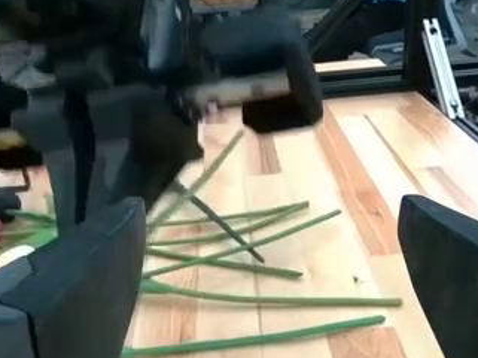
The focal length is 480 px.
* **the stem @ (x=158, y=351) up/down from approach axis (gripper frame):** 19cm down
* **required lateral move for the stem @ (x=158, y=351):** left
* **the stem @ (x=158, y=351) approach depth from the fingertips:** 15cm
